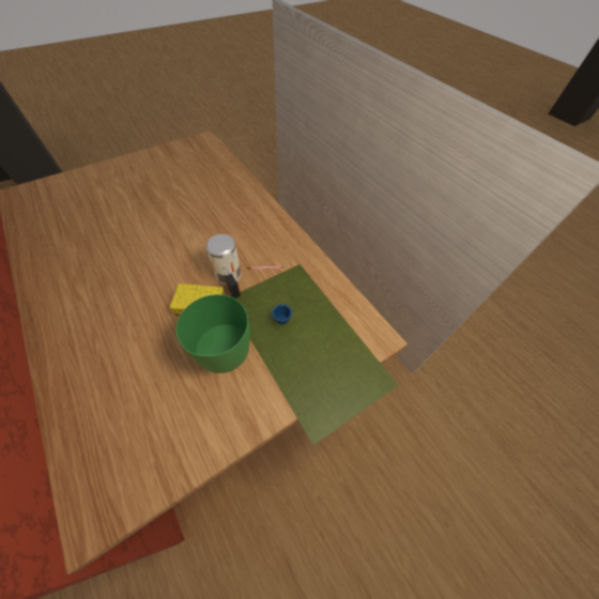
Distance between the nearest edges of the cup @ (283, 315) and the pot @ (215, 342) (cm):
6.6 centimeters
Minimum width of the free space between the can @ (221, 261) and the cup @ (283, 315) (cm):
13.8 centimeters
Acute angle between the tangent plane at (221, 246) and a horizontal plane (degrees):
1°
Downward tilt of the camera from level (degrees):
56°
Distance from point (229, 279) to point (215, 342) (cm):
15.0 centimeters
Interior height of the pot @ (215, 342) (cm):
11.0 centimeters
